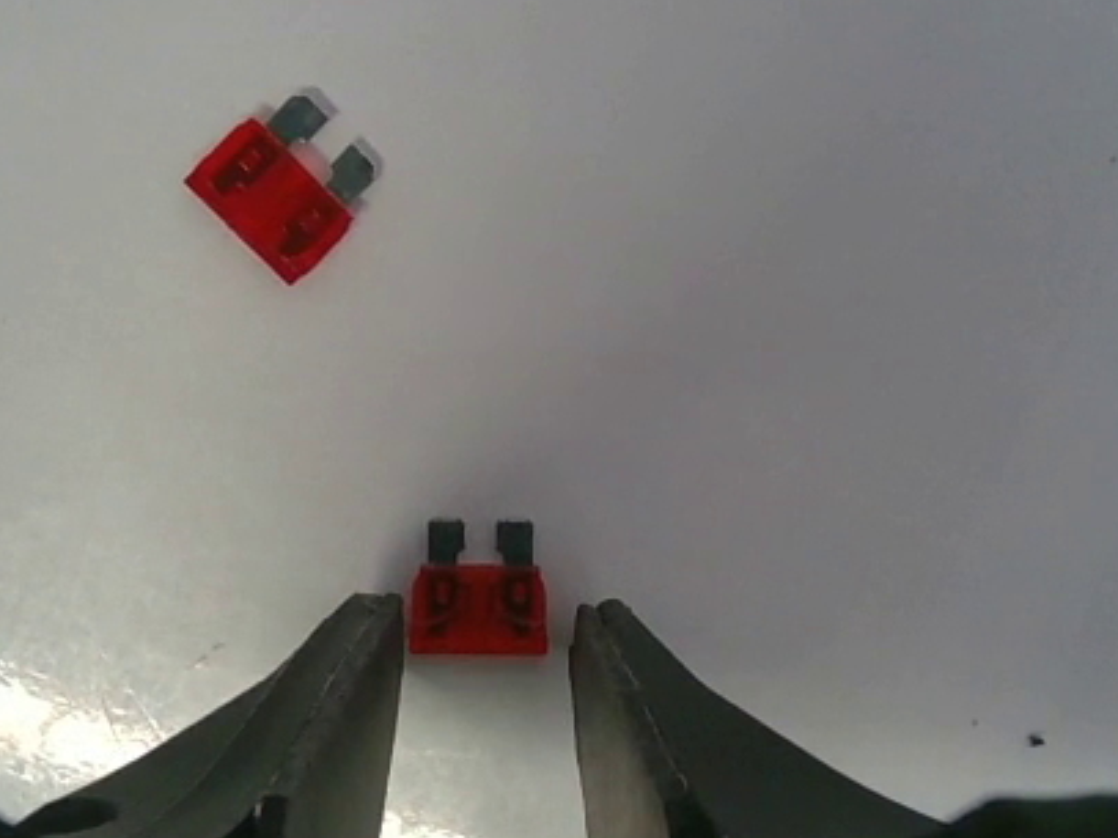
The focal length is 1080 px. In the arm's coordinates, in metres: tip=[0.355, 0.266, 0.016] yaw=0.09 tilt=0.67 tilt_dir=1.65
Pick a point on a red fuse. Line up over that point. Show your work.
Red fuse: at (292, 215)
Spot straight below the gripper: (464, 620)
Offset right in the image ~ -0.022 m
Offset up in the image ~ 0.054 m
Image right, in the arm's axes = (cos(yaw), sin(yaw)) = (cos(0.09), sin(0.09)) = (0.996, 0.090)
Image up, in the arm's axes = (-sin(yaw), cos(yaw)) = (-0.090, 0.996)
Move = offset right * image right + offset up * image up = -0.022 * (0.996, 0.090) + 0.054 * (-0.090, 0.996) = (-0.027, 0.052) m
New position = tip + move = (0.355, 0.266) + (-0.027, 0.052) = (0.328, 0.318) m
Length of the move = sqrt((-0.027)**2 + 0.052**2) = 0.059 m
Lined up to begin with (within 0.02 m)? 0.059 >= 0.02, so no
